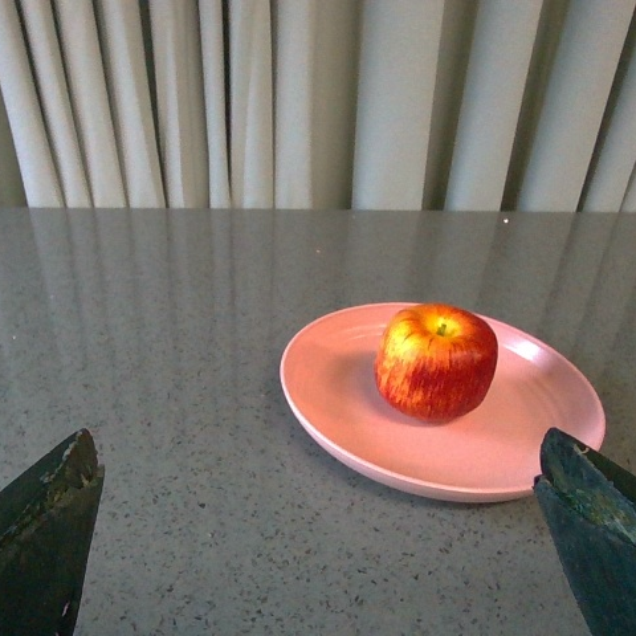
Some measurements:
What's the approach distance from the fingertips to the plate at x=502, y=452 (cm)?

approximately 15.0cm

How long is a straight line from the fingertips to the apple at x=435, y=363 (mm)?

approximately 211mm

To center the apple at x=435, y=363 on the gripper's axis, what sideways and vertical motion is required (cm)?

right 8.8cm, then down 9.6cm

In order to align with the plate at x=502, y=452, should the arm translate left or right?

right

